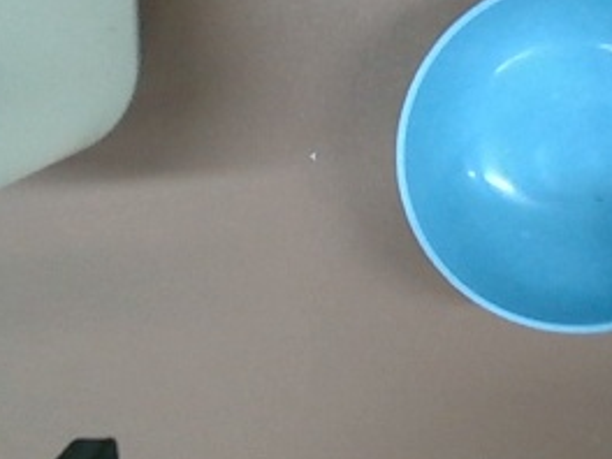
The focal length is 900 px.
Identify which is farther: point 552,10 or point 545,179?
point 545,179

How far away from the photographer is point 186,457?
1.440 feet

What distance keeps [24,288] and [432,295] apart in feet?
0.603

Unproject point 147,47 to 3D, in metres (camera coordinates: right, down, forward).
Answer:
(-0.066, -0.077, 0.388)

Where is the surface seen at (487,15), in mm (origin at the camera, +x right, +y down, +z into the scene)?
(66, -77, 314)

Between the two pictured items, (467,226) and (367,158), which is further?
(367,158)

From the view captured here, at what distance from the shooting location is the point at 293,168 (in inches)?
15.43

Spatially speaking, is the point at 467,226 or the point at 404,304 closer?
the point at 467,226

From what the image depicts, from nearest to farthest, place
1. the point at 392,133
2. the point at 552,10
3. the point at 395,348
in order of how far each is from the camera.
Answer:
the point at 552,10 < the point at 392,133 < the point at 395,348

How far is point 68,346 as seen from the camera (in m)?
0.434

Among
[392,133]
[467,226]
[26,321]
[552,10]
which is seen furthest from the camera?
[26,321]

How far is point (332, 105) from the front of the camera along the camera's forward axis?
0.381 m

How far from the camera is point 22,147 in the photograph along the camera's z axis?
11.54 inches

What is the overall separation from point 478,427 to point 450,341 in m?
0.043

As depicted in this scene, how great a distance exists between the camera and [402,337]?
1.328 feet

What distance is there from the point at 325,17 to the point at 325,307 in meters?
0.127

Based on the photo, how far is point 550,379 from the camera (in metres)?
0.398

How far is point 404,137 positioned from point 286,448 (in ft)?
0.570

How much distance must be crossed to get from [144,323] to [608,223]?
210 mm

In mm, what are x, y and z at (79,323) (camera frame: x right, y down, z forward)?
(-100, 41, 430)

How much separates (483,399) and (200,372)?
12.9 centimetres

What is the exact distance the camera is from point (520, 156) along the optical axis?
35.6 cm

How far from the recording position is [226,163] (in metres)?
0.396
